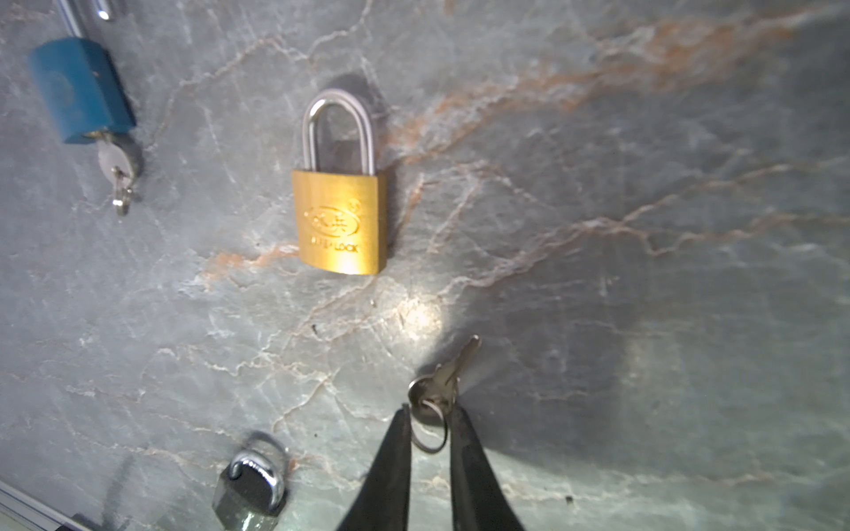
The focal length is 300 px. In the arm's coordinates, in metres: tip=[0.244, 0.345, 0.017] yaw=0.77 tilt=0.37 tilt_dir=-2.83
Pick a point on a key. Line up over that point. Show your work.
Key: pixel (435, 388)
Spot straight below the gripper: (426, 425)
Offset right in the picture ≈ 0.002 m
Offset up in the picture ≈ 0.011 m
Picture right, in the arm's axes = (cos(yaw), sin(yaw)) = (cos(0.77), sin(0.77)) = (0.718, 0.696)
Picture up, in the arm's axes = (-sin(yaw), cos(yaw)) = (-0.696, 0.718)
Move = offset right · picture right + offset up · picture up = 0.002 · (0.718, 0.696) + 0.011 · (-0.696, 0.718) = (-0.006, 0.009) m
Target = tip + move = (0.244, 0.345) + (-0.006, 0.009) = (0.238, 0.354) m
Length of the move = √((-0.006)² + 0.009²) = 0.011 m
Lined up already (within 0.02 m)? 0.011 < 0.02, so yes
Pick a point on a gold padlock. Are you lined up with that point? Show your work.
Gold padlock: pixel (341, 203)
Spot straight below the gripper: (426, 425)
Offset right in the picture ≈ -0.020 m
Offset up in the picture ≈ 0.065 m
Picture right, in the arm's axes = (cos(yaw), sin(yaw)) = (cos(0.77), sin(0.77)) = (0.718, 0.696)
Picture up, in the arm's axes = (-sin(yaw), cos(yaw)) = (-0.696, 0.718)
Move = offset right · picture right + offset up · picture up = -0.020 · (0.718, 0.696) + 0.065 · (-0.696, 0.718) = (-0.060, 0.033) m
Target = tip + move = (0.244, 0.345) + (-0.060, 0.033) = (0.184, 0.378) m
Length of the move = √((-0.060)² + 0.033²) = 0.068 m
Lined up (within 0.02 m)? 0.068 ≥ 0.02, so no
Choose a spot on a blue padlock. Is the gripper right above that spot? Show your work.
Blue padlock: pixel (90, 94)
Spot straight below the gripper: (426, 425)
Offset right in the picture ≈ -0.110 m
Offset up in the picture ≈ 0.092 m
Picture right, in the arm's axes = (cos(yaw), sin(yaw)) = (cos(0.77), sin(0.77)) = (0.718, 0.696)
Picture up, in the arm's axes = (-sin(yaw), cos(yaw)) = (-0.696, 0.718)
Move = offset right · picture right + offset up · picture up = -0.110 · (0.718, 0.696) + 0.092 · (-0.696, 0.718) = (-0.143, -0.011) m
Target = tip + move = (0.244, 0.345) + (-0.143, -0.011) = (0.101, 0.334) m
Length of the move = √((-0.143)² + (-0.011)²) = 0.143 m
Lined up (within 0.02 m)? 0.143 ≥ 0.02, so no
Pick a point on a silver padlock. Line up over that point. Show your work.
Silver padlock: pixel (249, 504)
Spot straight below the gripper: (426, 425)
Offset right in the picture ≈ -0.081 m
Offset up in the picture ≈ -0.062 m
Picture right, in the arm's axes = (cos(yaw), sin(yaw)) = (cos(0.77), sin(0.77)) = (0.718, 0.696)
Picture up, in the arm's axes = (-sin(yaw), cos(yaw)) = (-0.696, 0.718)
Move = offset right · picture right + offset up · picture up = -0.081 · (0.718, 0.696) + (-0.062) · (-0.696, 0.718) = (-0.015, -0.101) m
Target = tip + move = (0.244, 0.345) + (-0.015, -0.101) = (0.229, 0.244) m
Length of the move = √((-0.015)² + (-0.101)²) = 0.102 m
Lined up already (within 0.02 m)? 0.102 ≥ 0.02, so no
